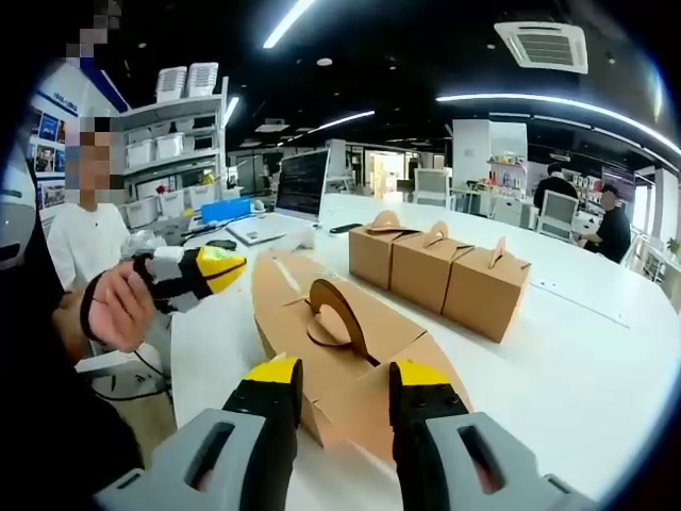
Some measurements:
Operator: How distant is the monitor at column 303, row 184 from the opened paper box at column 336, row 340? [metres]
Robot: around 0.718 metres
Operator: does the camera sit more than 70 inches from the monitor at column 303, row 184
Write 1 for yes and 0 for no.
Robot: 0
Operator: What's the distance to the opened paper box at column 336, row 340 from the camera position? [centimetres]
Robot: around 13.6 centimetres
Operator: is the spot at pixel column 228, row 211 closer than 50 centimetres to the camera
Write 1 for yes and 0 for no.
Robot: 0
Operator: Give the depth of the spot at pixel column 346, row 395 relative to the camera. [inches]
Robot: around 3.9 inches
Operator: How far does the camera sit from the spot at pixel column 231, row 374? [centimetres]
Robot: around 19.4 centimetres
